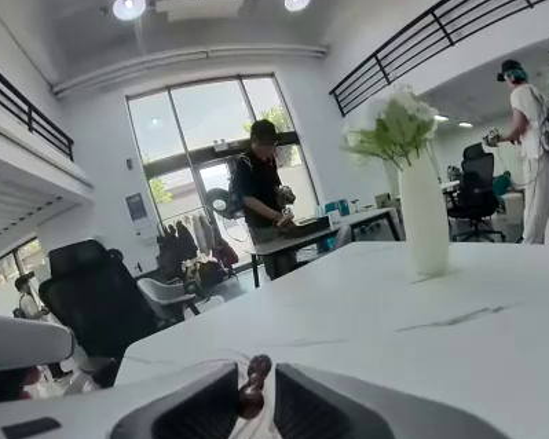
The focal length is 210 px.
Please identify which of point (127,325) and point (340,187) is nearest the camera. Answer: Point (127,325)
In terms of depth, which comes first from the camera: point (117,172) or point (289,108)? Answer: Point (117,172)
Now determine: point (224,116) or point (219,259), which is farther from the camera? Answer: Point (224,116)
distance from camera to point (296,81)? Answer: Roughly 4.66 m
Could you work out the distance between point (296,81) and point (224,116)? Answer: Roughly 1.87 m
